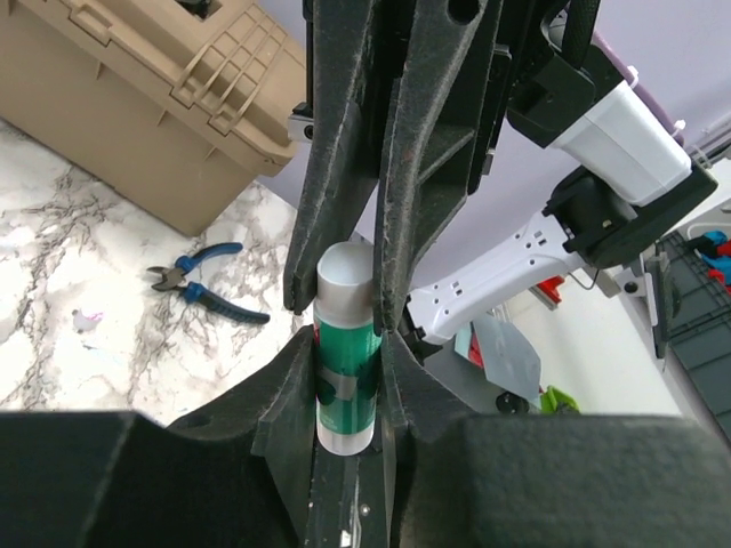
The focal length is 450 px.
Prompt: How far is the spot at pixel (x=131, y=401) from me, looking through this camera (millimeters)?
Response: 405 mm

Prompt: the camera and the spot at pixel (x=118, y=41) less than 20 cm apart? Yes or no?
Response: No

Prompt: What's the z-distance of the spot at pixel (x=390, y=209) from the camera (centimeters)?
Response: 10.5 cm

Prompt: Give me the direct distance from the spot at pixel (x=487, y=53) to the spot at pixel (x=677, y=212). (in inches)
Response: 14.1 in

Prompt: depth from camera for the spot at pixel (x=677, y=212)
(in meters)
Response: 0.395 m

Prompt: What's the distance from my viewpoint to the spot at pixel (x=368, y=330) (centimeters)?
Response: 11.7 cm

